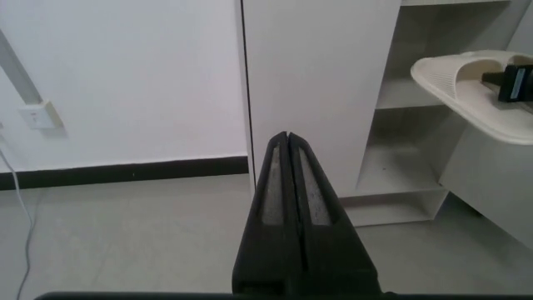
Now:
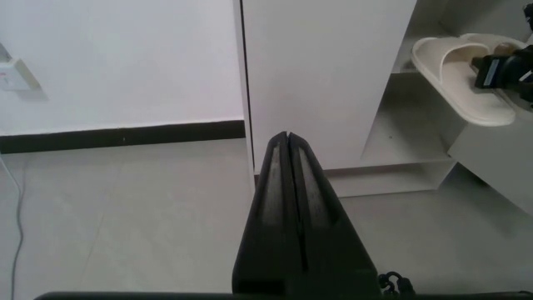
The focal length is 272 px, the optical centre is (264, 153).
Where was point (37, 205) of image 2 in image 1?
[47, 237]
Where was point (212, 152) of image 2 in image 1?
[217, 186]
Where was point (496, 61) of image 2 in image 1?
moved
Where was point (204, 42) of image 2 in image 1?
[212, 86]
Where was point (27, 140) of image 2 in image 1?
[43, 175]
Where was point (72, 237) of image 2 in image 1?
[78, 269]
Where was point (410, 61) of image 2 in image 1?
[393, 98]
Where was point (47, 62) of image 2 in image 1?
[72, 104]
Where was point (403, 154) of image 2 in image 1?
[398, 184]
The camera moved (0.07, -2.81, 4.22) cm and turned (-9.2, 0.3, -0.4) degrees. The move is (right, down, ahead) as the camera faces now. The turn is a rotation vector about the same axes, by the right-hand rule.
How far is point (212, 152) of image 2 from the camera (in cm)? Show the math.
Match in image 1: (217, 186)
Lens distortion: small
With the camera's turn undone = (217, 186) rotated by (9.2, -0.3, 0.4) degrees = (216, 142)
Shift in y = 142 − 152 = -10 px
Pixels from centre = 142 − 153 = -11 px
Depth = (focal length × move down − pixels from centre × move ahead) ÷ shift = (272 × (-2.81) − (-11) × 4.22) ÷ (-10) = (-764.32 − (-46.42)) ÷ (-10) = -717.9 ÷ (-10) = 71.8 cm
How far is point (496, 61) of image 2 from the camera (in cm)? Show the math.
Match in image 1: it moved, so can't triangulate
Estimated depth ≈ 30.4 cm
